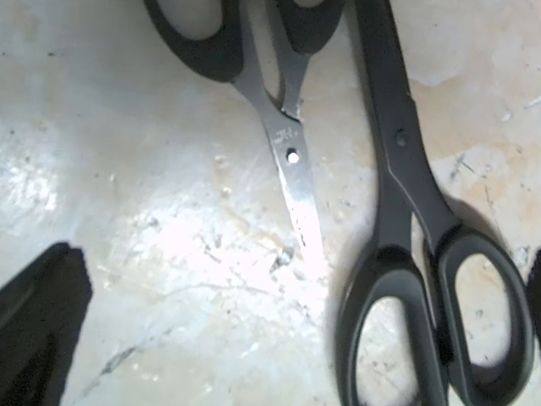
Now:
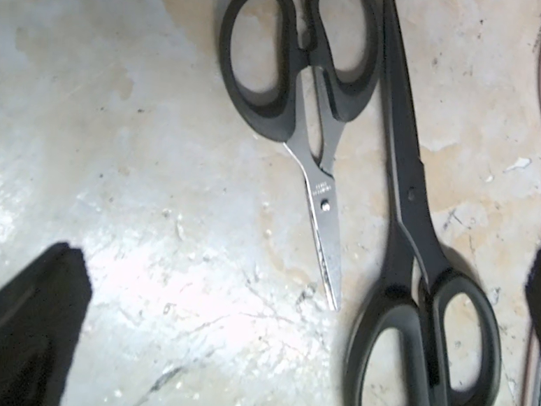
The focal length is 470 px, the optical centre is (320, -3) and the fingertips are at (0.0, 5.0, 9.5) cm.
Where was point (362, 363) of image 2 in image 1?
[353, 339]
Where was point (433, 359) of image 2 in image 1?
[443, 332]
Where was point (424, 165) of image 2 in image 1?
[417, 104]
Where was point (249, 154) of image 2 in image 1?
[193, 99]
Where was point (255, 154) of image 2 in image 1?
[200, 99]
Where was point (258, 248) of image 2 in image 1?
[215, 208]
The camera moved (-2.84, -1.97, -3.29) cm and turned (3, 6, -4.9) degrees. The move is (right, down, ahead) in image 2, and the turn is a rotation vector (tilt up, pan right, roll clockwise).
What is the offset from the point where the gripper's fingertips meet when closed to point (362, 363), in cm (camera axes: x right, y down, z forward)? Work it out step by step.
Match in image 1: (353, 339)
Lens distortion: small
Without the rotation = (353, 339) rotated by (-3, -6, 4.9) degrees = (272, 378)
Shift in x = 272 - 362 = -90 px
Pixels from centre = 272 - 320 = -48 px
Depth = (focal length * move right - pixels from centre * move ahead) / shift = (470 * (-2.84) - (-48) * (-3.29)) / (-90) = (-1334.8 - 157.92) / (-90) = -1492.72 / (-90) = 16.6 cm
Right of the camera ~ 1.5 cm
Down from the camera ~ 12.1 cm
Offset = (right, down, depth) - fingertips = (1.5, 12.1, 16.6) - (0.0, 5.0, 9.5) = (1.5, 7.1, 7.1) cm
If I closed now, would that point be between the fingertips? no
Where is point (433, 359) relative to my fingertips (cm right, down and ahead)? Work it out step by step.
Match in image 1: (443, 332)
Lens distortion: small
Without the rotation = (443, 332) rotated by (-3, -6, 4.9) degrees = (365, 371)
Shift in x = 365 - 433 = -68 px
Pixels from centre = 365 - 320 = 45 px
Depth = (focal length * move right - pixels from centre * move ahead) / shift = (470 * (-2.84) - 45 * (-3.29)) / (-68) = (-1334.8 - (-148.05)) / (-68) = -1186.75 / (-68) = 17.5 cm
Right of the camera ~ 4.2 cm
Down from the camera ~ 12.7 cm
Offset = (right, down, depth) - fingertips = (4.2, 12.7, 17.5) - (0.0, 5.0, 9.5) = (4.2, 7.7, 8.0) cm
If I closed now, would that point be between the fingertips? no
